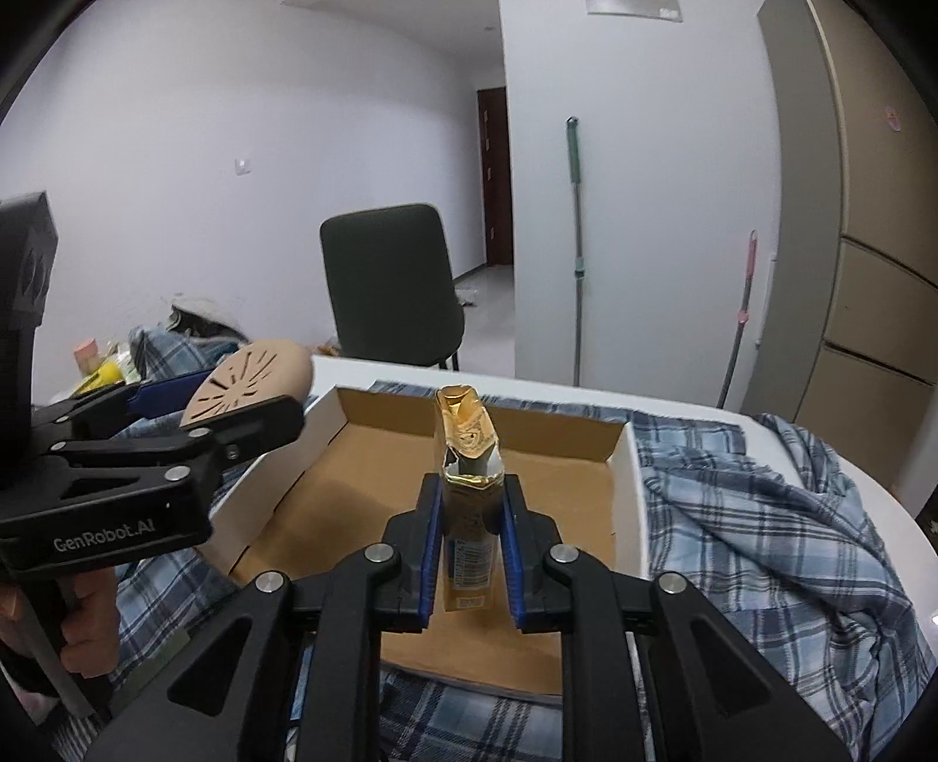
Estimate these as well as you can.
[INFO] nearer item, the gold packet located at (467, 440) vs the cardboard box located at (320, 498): the gold packet
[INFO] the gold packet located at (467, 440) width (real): 17 mm
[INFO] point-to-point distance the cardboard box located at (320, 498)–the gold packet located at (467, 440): 181 mm
